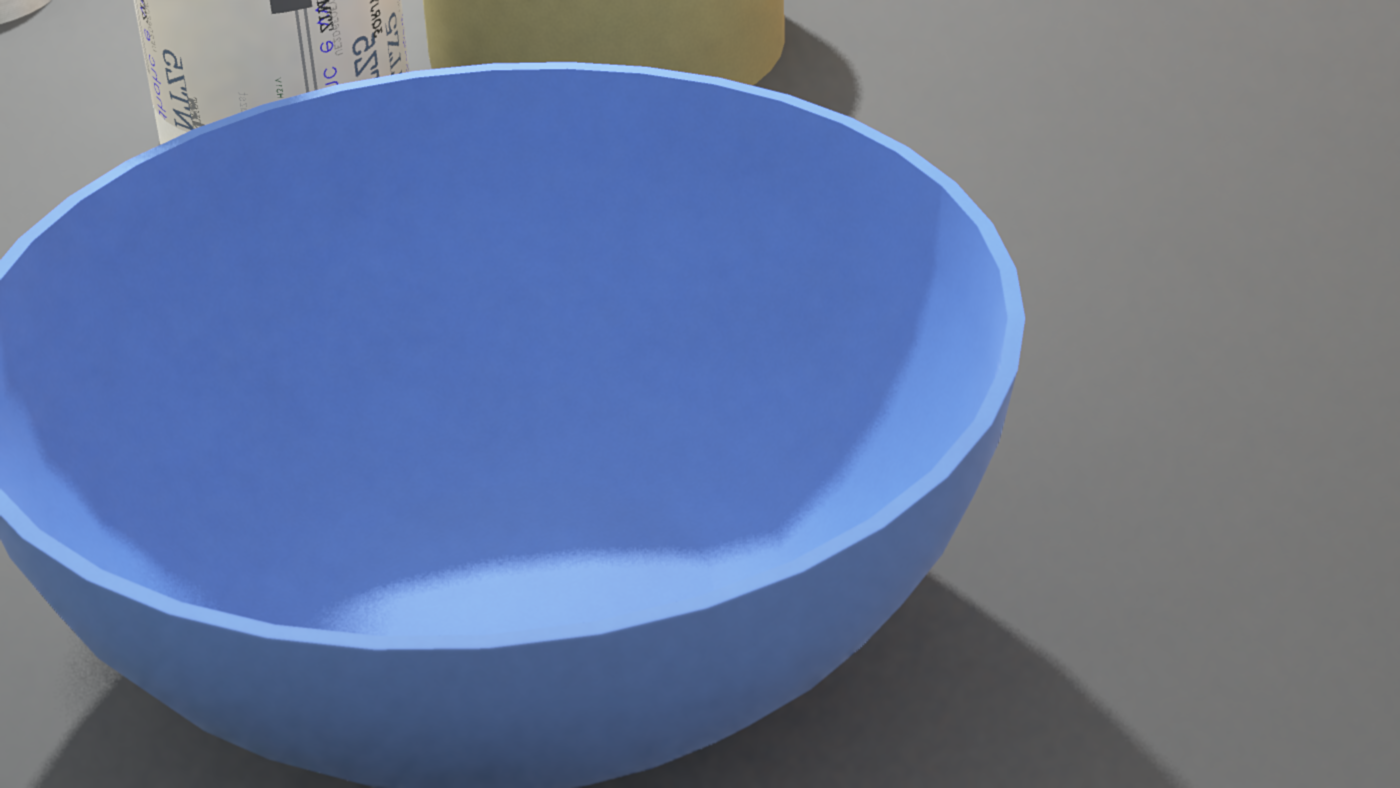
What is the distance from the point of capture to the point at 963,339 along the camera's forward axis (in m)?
0.44

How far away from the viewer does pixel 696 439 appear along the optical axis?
19.11 inches

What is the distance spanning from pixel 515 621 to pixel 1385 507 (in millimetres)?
179

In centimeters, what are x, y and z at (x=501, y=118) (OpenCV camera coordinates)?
(-4.2, -5.9, 49.5)

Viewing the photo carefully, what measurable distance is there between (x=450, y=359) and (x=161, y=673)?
0.15 m

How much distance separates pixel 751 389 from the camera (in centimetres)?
48.4

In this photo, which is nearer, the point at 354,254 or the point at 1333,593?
the point at 1333,593

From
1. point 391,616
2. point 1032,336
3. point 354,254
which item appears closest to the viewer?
point 391,616

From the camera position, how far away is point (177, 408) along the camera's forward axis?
0.47m

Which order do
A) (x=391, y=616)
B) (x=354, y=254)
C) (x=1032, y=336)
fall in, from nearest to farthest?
1. (x=391, y=616)
2. (x=354, y=254)
3. (x=1032, y=336)

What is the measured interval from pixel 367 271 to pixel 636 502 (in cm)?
7.7

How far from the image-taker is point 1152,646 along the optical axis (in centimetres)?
44.3

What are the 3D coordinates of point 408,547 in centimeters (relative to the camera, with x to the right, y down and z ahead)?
(-5.9, 3.1, 46.8)

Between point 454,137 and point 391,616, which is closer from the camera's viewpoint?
point 391,616

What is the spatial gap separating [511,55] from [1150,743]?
28.1 centimetres

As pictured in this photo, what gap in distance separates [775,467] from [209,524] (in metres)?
0.11

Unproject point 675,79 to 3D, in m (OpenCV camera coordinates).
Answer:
(-0.005, -0.066, 0.485)

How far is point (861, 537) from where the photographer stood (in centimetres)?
35.6

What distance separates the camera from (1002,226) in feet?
1.88

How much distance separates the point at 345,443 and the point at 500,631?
6.4cm

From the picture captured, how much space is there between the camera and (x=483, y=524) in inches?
18.66

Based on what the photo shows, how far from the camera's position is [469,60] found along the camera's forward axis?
2.059ft
